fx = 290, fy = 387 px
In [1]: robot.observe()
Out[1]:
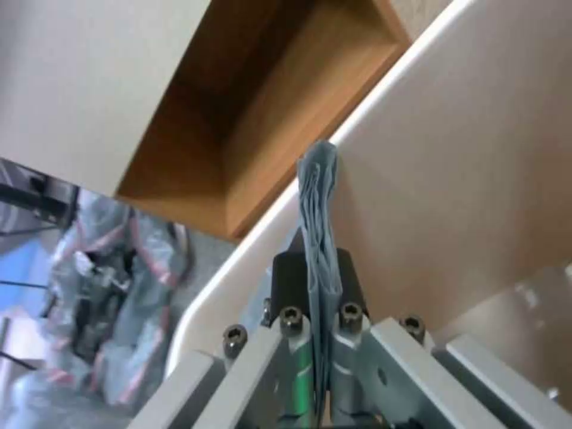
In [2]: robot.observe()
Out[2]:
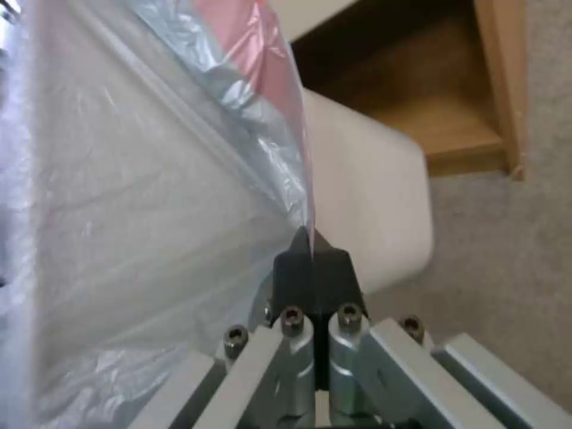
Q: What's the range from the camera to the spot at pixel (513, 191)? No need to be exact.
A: 38 centimeters
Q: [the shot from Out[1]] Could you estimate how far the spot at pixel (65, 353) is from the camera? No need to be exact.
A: 102 centimeters
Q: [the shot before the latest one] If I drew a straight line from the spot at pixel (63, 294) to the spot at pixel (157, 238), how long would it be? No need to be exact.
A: 61 centimeters
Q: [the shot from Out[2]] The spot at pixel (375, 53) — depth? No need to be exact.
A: 55 centimeters
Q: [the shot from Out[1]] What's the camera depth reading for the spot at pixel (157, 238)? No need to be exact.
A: 76 centimeters
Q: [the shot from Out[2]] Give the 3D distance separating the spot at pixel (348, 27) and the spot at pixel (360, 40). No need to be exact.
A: 6 centimeters
